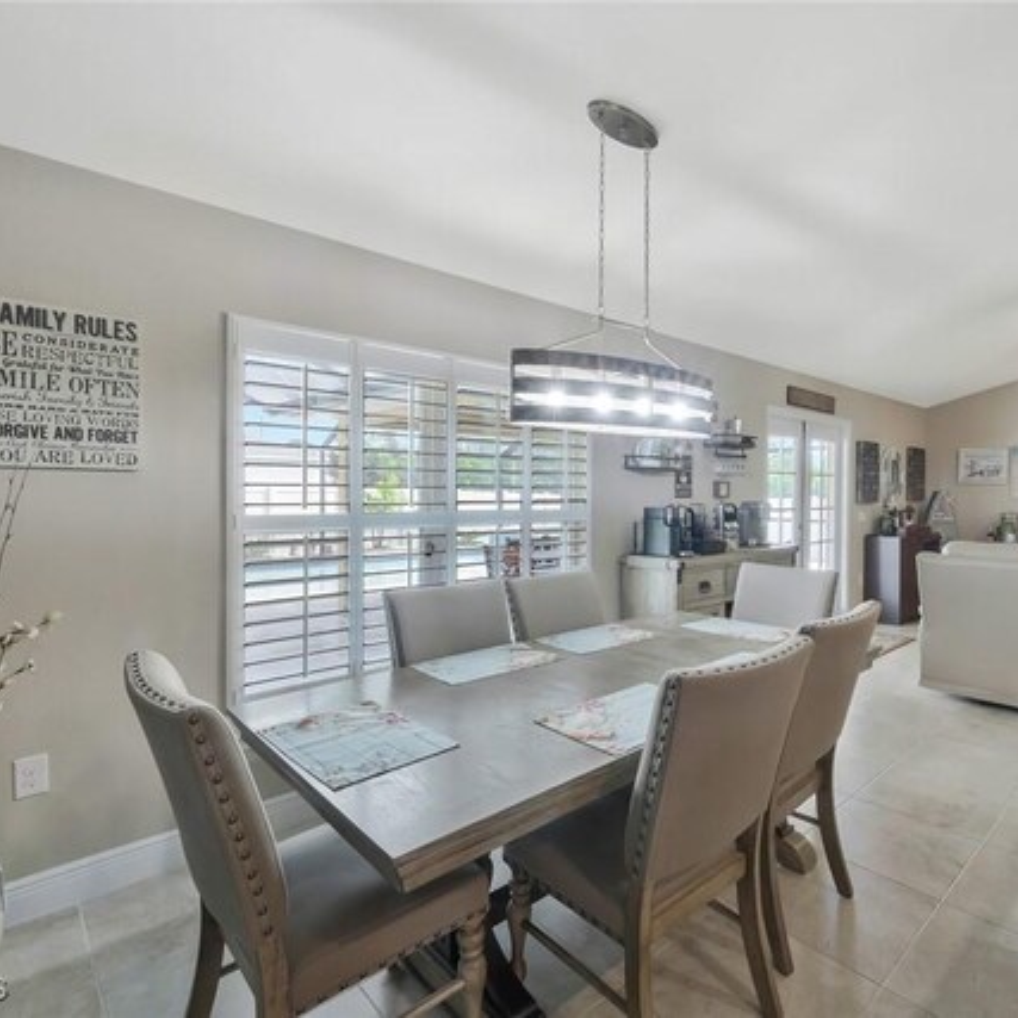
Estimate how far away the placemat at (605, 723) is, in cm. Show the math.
Endpoints: (539, 724), (659, 686)
Physical span: about 32.3 cm
Span in pixels = sqrt((659 - 539)^2 + (724 - 686)^2) = 126 px
Focal length: about 640 px
Depth = focal length * physical span / span in pixels = 640 * 32.3 / 126 = 164.1 cm
